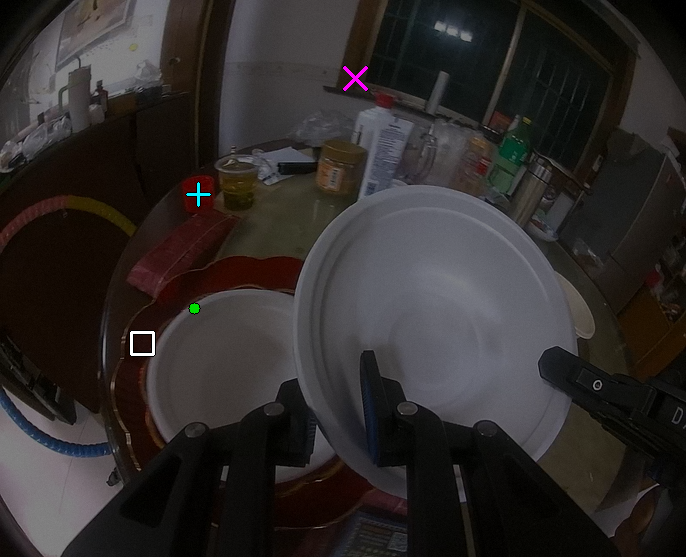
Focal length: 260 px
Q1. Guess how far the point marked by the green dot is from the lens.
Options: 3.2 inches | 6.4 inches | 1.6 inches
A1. 6.4 inches

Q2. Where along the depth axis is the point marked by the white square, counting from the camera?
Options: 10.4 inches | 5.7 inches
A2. 5.7 inches

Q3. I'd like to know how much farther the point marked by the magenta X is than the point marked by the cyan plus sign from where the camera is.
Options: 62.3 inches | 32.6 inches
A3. 32.6 inches

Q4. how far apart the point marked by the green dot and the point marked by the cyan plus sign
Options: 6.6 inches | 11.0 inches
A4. 11.0 inches

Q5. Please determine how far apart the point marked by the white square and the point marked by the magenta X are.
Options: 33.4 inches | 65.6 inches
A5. 65.6 inches

